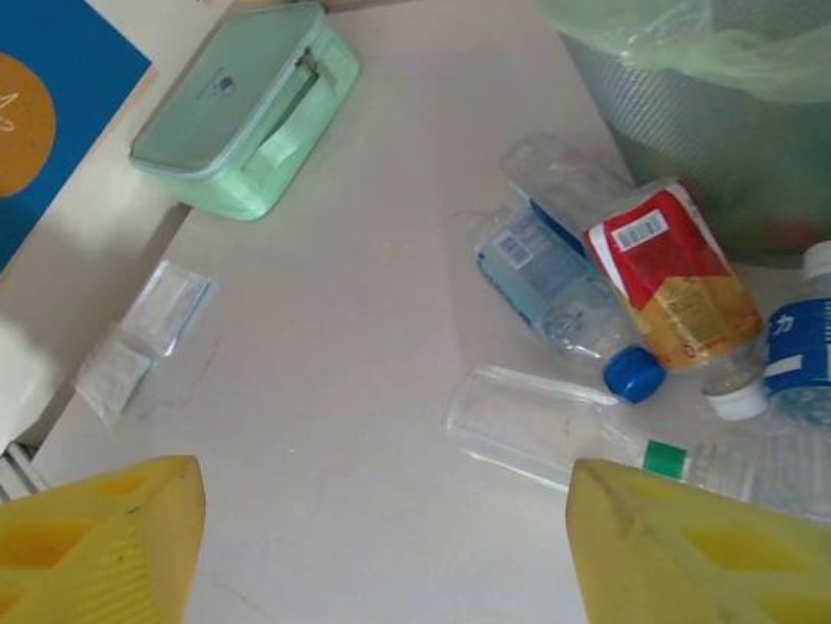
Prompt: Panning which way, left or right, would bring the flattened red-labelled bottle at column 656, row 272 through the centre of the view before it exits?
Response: Right.

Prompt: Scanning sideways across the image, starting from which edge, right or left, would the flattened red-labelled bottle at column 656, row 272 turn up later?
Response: Left.

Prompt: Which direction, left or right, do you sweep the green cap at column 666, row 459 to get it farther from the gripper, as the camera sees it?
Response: Right.

